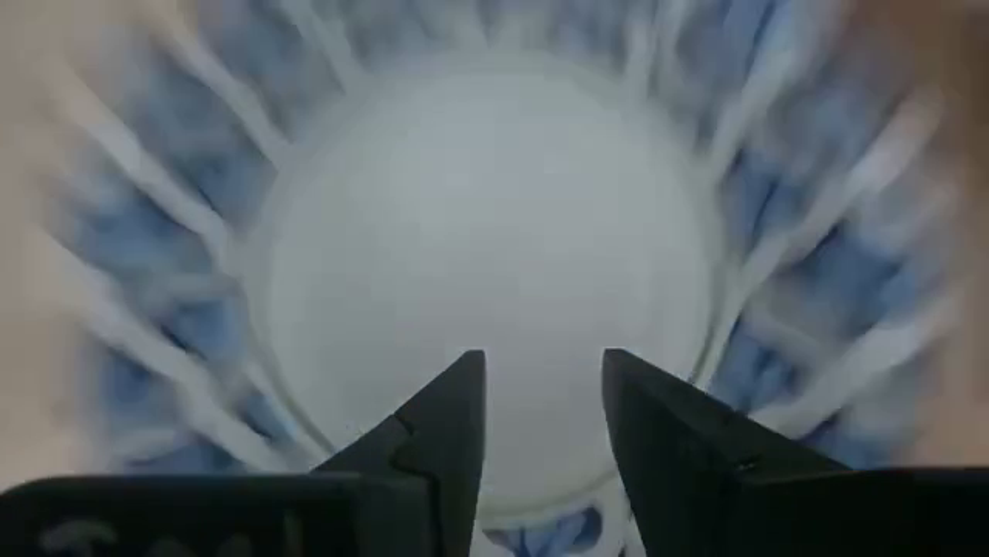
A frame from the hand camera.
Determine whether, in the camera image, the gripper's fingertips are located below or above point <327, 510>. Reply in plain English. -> In the camera image, the gripper's fingertips are above point <327, 510>.
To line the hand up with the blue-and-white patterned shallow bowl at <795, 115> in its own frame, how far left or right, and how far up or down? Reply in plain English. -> In the end effector's frame, pointing the fingers straight at the blue-and-white patterned shallow bowl at <795, 115> calls for a shift of 0.070 m right and 0.050 m up.
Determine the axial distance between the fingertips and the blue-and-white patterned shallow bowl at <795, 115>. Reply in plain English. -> Along where the gripper points, the separation between its tips and the blue-and-white patterned shallow bowl at <795, 115> is 0.046 m.
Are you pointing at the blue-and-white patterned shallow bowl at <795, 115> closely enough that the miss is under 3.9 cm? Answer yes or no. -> No.
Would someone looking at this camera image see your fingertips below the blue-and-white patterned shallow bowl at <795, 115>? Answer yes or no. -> Yes.
